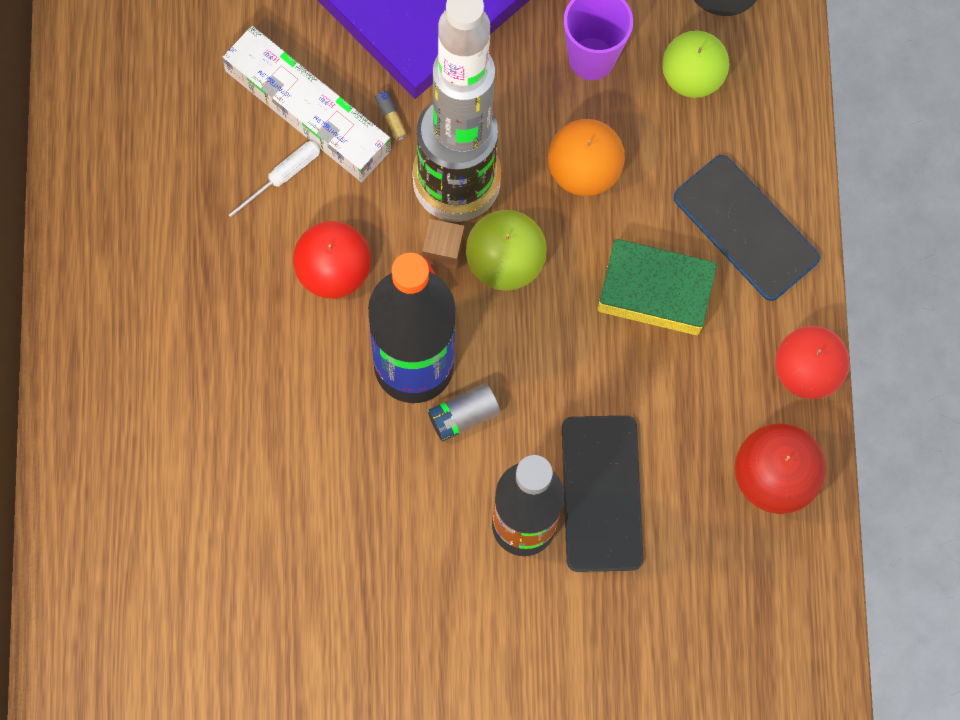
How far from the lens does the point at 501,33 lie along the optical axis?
7.202 feet

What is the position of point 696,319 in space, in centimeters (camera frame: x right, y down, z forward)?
(20.4, -3.8, 208.6)

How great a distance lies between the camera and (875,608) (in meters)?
2.67

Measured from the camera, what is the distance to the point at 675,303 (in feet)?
6.86

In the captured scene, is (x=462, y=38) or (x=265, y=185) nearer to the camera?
(x=462, y=38)

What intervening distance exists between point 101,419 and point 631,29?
0.62 m

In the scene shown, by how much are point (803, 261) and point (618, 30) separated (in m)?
0.29

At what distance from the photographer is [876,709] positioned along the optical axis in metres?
2.64

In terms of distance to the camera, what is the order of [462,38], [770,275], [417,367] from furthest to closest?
1. [770,275]
2. [417,367]
3. [462,38]

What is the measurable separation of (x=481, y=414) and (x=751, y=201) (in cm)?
34.2

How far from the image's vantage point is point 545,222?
2.15 metres

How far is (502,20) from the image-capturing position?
86.16 inches

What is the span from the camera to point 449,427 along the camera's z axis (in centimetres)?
206.0

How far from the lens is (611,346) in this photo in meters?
2.11

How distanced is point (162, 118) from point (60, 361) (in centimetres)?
26.1

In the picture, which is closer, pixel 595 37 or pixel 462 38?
pixel 462 38

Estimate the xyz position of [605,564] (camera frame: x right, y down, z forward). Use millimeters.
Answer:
(116, 189, 2051)

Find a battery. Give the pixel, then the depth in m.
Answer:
(391, 116), 2.155 m
